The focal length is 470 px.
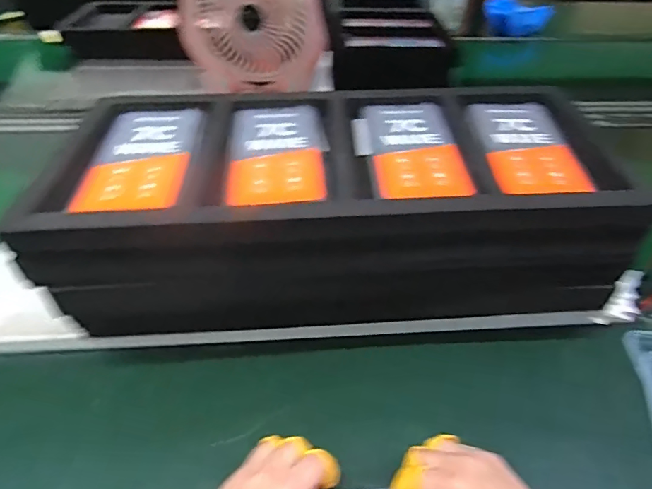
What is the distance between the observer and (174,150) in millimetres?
431

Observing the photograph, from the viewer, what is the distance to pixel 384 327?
0.466 metres

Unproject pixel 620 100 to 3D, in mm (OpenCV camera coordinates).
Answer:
(581, -284, 880)

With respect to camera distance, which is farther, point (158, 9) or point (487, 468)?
point (158, 9)

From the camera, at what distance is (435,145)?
42.0cm

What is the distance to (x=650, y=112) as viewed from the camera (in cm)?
81.6

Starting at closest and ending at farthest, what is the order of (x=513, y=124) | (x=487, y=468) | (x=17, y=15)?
(x=487, y=468) < (x=513, y=124) < (x=17, y=15)

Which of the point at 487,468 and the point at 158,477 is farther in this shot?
the point at 158,477

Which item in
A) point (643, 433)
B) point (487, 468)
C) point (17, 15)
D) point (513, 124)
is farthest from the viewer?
point (17, 15)

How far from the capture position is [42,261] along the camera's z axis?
0.365 metres

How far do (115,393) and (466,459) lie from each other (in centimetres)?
31.1

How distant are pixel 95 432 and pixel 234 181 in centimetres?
24.4

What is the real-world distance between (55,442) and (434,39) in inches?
32.04

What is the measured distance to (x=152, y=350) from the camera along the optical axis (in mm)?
471

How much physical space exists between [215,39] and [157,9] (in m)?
0.388

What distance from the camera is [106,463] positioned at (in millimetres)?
396

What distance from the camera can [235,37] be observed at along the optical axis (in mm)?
797

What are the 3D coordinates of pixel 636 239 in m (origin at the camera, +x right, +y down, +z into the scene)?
(0.248, -0.004, 0.356)

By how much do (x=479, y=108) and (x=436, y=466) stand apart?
33.6cm

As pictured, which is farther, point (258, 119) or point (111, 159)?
point (258, 119)

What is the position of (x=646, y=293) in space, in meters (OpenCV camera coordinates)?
(0.333, 0.051, 0.461)

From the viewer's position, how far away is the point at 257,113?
470 millimetres

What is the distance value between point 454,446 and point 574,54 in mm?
1375
